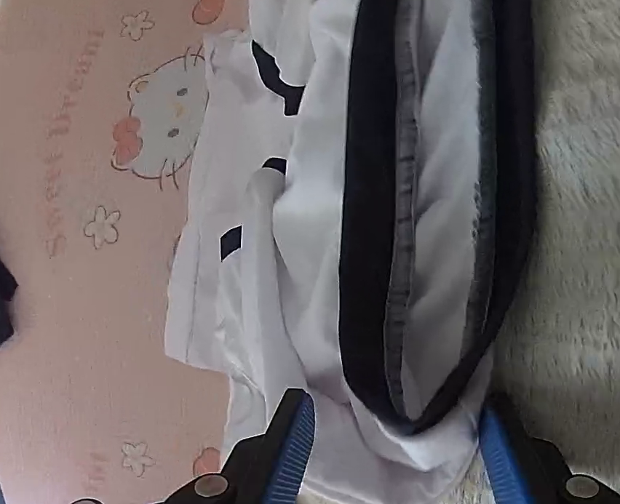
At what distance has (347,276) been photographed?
4.69 inches

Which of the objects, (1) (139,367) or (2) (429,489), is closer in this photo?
(2) (429,489)

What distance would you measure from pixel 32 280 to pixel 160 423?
0.847ft

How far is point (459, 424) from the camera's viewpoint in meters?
0.102

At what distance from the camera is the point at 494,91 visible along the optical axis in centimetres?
9.6

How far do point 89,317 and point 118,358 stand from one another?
0.214 feet

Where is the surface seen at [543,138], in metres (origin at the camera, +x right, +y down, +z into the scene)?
(0.051, -0.026, 0.087)

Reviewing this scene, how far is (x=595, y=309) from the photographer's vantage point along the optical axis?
7.6 cm

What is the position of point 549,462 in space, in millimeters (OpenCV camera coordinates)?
(46, 43, 72)

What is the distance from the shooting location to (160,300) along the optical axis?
1.698ft

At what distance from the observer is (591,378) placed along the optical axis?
0.077 meters

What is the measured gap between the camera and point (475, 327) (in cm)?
10.1

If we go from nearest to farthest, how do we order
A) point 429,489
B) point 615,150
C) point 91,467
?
point 615,150 < point 429,489 < point 91,467

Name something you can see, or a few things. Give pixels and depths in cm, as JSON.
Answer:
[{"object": "white garment", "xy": [444, 164], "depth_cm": 11.0}, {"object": "bed", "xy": [110, 294], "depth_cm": 52.1}]

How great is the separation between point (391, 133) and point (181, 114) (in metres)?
0.473

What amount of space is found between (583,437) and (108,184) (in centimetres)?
57.2

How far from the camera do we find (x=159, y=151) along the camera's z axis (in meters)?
0.528

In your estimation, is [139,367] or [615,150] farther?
[139,367]
